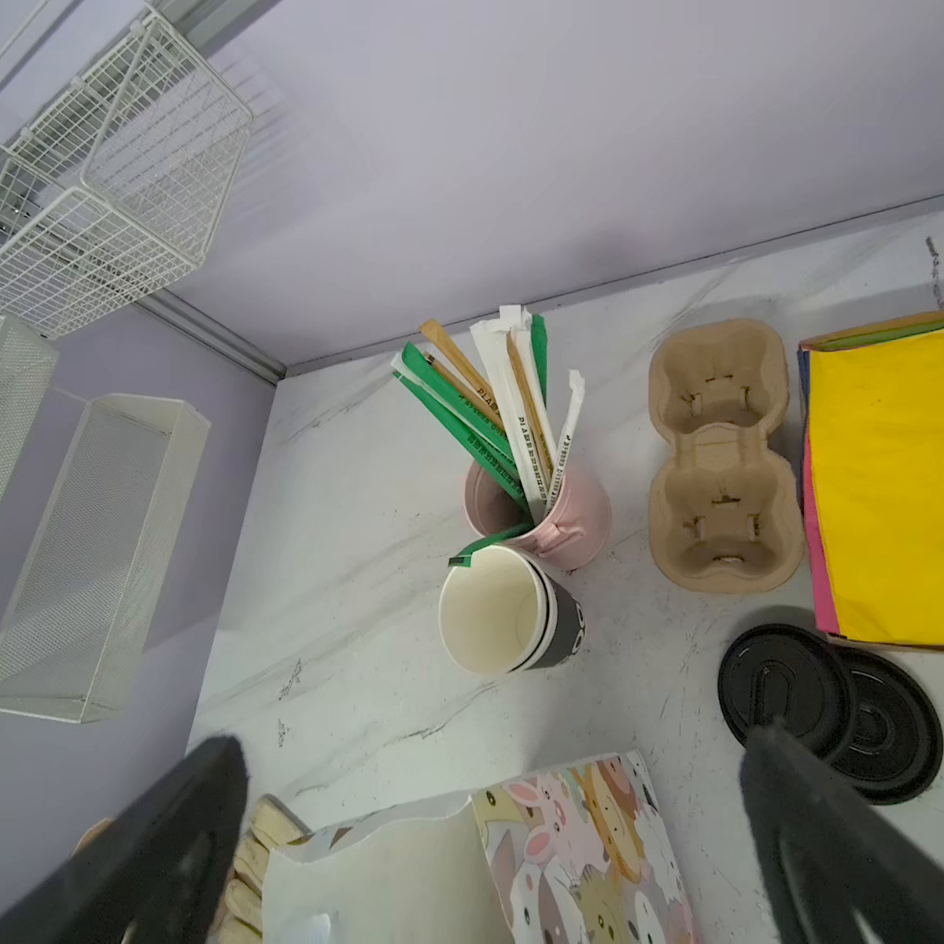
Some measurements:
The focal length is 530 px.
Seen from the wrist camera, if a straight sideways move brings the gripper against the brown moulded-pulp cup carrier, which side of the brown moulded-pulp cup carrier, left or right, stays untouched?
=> right
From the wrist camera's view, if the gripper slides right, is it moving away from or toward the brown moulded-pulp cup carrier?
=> toward
